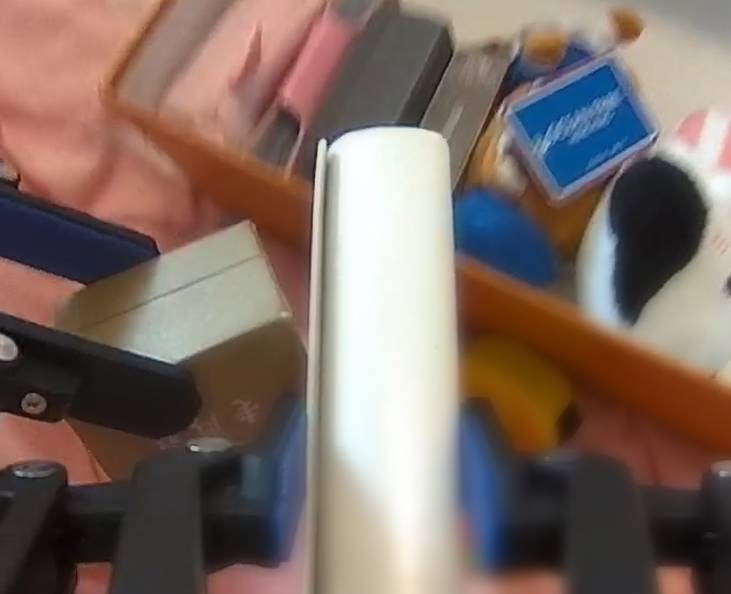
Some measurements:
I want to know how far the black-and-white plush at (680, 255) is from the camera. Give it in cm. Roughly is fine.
It's about 24 centimeters away.
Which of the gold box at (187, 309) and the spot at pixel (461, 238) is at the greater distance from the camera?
I'd go with the spot at pixel (461, 238).
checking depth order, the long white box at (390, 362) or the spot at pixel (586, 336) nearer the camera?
The long white box at (390, 362) is nearer the lens.
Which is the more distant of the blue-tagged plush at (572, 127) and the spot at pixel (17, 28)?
The spot at pixel (17, 28) lies farther out.
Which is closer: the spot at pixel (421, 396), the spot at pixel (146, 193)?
The spot at pixel (421, 396), by the look of it.
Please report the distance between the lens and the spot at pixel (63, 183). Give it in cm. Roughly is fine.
35 centimeters or so.
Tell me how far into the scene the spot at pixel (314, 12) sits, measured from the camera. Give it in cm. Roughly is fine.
I'd say 31 centimeters.
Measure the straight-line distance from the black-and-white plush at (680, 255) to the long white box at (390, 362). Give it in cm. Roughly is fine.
The distance is about 14 centimeters.
